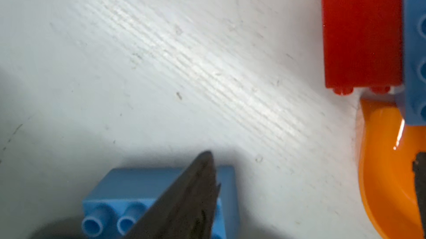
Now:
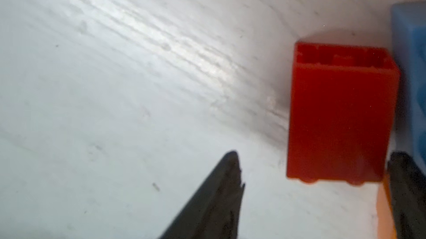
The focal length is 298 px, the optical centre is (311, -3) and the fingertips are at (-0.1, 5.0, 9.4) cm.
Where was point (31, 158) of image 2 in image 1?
[87, 62]
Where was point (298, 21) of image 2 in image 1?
out of view
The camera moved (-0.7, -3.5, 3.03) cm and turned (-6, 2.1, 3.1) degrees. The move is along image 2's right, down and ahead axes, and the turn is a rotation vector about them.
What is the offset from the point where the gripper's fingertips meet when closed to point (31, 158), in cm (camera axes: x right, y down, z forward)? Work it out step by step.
In image 1: (87, 62)
Lens distortion: small
Without the rotation = (87, 62) rotated by (6, -2.1, -3.1) degrees = (77, 44)
Disparity in y = 44 − 158 = -114 px
Pixels from centre = 44 − (-3) = 47 px
Depth = (focal length × move down − pixels from centre × move ahead) / disparity = (298 × (-3.5) − 47 × 3.03) / (-114) = (-1043 − 142.41) / (-114) = -1185.41 / (-114) = 10.4 cm
Right of the camera ≈ -9.9 cm
Down from the camera ≈ 5.3 cm
From the fingertips = (right, down, depth) − fingertips = (-9.9, 5.3, 10.4) − (-0.1, 5.0, 9.4) = (-9.8, 0.3, 1.0) cm
Is that point where the fingertips would close? no
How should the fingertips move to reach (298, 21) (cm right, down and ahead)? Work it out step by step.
In image 1: out of view, so can't triangulate
Depth by eye ≈ 9.8 cm
Right of the camera = (x − centre x) × depth / focal length = (298 − 311) × 9.8 / 298 = -0.4 cm
Down from the camera = (y − centre y) × depth / focal length = (21 − (-3)) × 9.8 / 298 = 0.8 cm
From the fingertips = (right, down, depth) − fingertips = (-0.4, 0.8, 9.8) − (-0.1, 5.0, 9.4) = (-0.3, -4.2, 0.4) cm
Is that point where the fingertips would close? no
